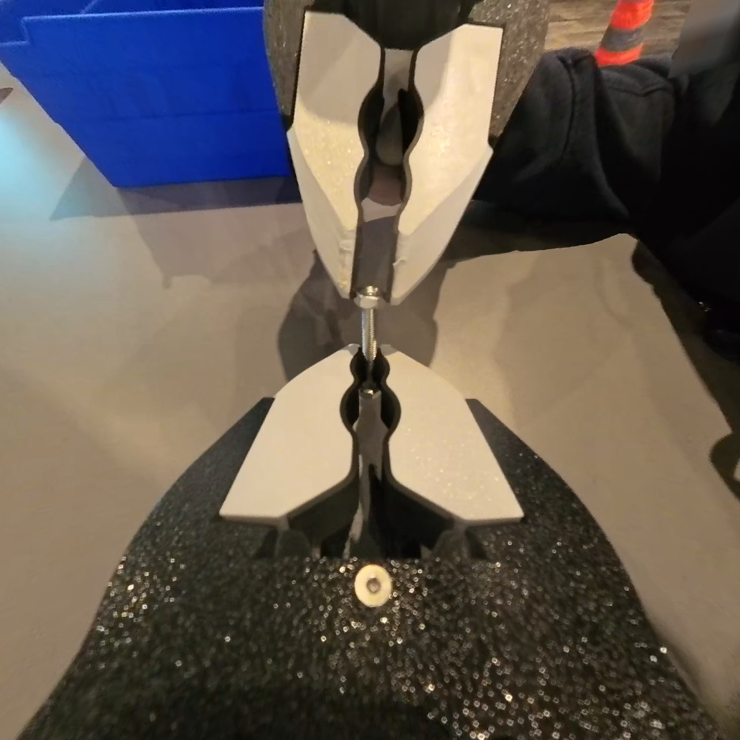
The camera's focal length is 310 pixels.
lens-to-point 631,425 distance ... 16.4 cm.
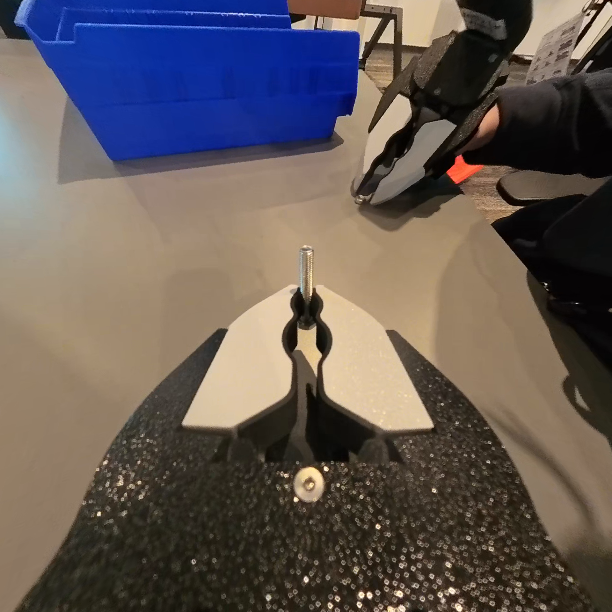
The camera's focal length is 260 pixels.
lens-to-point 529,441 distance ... 15.5 cm.
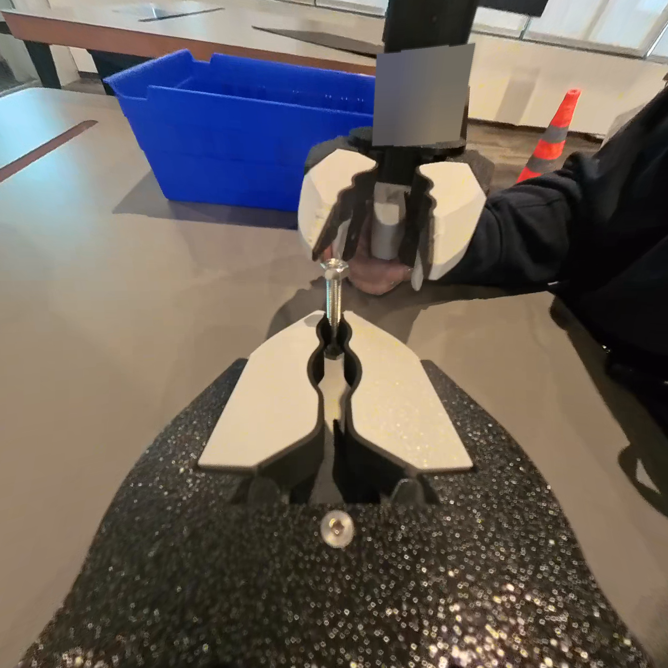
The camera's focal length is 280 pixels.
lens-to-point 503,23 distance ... 284.2 cm.
